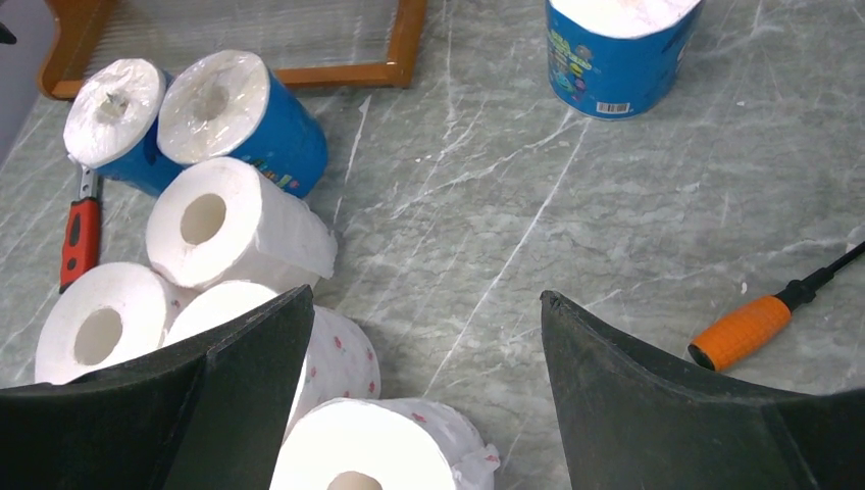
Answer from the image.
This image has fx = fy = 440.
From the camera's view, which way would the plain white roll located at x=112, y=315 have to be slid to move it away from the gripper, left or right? Left
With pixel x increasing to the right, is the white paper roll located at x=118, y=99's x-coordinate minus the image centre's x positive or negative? Negative
